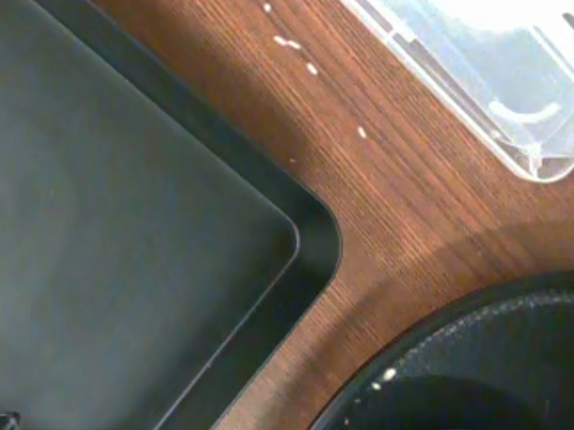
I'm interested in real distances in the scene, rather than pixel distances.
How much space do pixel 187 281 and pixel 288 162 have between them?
7.4 centimetres

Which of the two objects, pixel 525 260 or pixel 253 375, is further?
pixel 525 260

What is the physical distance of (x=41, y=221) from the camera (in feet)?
0.850

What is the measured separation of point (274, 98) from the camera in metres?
0.281

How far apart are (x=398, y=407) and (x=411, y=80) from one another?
167mm

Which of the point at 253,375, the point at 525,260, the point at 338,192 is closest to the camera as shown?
the point at 253,375

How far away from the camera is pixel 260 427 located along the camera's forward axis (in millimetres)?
278

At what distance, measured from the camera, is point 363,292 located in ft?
0.948

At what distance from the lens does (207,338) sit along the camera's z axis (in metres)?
0.273

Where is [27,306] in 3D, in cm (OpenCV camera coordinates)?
(-11.4, 4.0, 25.8)

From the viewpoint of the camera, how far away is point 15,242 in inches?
10.12

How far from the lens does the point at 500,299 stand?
29.4cm

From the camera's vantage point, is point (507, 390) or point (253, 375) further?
point (507, 390)

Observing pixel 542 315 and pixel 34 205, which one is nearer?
pixel 34 205

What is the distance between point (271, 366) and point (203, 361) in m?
0.033

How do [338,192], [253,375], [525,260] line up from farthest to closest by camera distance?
1. [525,260]
2. [338,192]
3. [253,375]

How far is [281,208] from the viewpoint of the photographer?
278 millimetres

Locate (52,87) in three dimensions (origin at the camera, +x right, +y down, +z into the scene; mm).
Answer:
(-102, -55, 260)

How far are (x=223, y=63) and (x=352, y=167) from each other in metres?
0.080

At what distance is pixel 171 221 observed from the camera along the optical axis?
0.270 metres

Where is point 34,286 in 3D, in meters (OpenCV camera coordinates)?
(-0.111, 0.032, 0.258)

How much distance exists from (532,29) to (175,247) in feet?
0.573

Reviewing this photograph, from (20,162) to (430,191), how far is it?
0.638 feet
